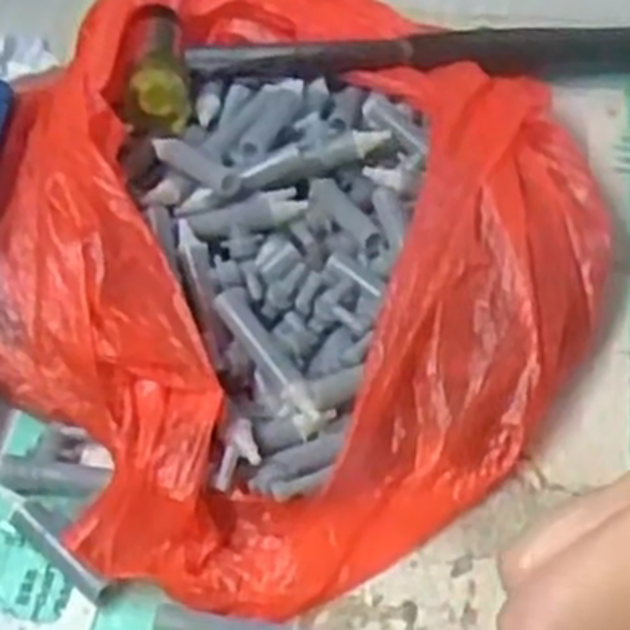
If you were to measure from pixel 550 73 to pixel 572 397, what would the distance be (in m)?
0.146

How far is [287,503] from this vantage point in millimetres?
321

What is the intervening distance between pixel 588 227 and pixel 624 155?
0.061 m

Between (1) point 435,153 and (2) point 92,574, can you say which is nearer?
(2) point 92,574

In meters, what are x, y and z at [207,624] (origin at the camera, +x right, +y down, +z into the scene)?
(-0.029, 0.083, 0.304)

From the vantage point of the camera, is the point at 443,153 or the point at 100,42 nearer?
the point at 443,153

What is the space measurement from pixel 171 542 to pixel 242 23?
0.731ft

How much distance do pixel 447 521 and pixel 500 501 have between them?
1.8cm

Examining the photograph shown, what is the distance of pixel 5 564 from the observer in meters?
0.326

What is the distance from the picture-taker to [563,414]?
0.347 meters

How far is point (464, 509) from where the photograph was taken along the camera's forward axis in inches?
12.85

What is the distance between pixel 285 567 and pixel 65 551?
6.1 centimetres

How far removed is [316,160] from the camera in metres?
0.396

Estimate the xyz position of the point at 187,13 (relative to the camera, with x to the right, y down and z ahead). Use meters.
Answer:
(-0.051, -0.121, 0.452)

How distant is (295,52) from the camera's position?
0.425 metres

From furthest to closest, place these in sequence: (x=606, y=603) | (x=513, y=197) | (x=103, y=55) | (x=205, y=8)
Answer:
1. (x=205, y=8)
2. (x=103, y=55)
3. (x=513, y=197)
4. (x=606, y=603)

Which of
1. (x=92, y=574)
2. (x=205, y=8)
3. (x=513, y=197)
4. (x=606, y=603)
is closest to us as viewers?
(x=606, y=603)

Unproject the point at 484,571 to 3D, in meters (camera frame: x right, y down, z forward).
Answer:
(0.048, 0.072, 0.315)

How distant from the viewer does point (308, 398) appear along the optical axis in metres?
0.339

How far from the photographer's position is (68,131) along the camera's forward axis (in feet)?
1.227

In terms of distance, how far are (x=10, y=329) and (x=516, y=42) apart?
0.217 metres

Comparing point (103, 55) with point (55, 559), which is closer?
point (55, 559)

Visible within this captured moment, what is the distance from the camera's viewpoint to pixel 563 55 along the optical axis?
16.97 inches
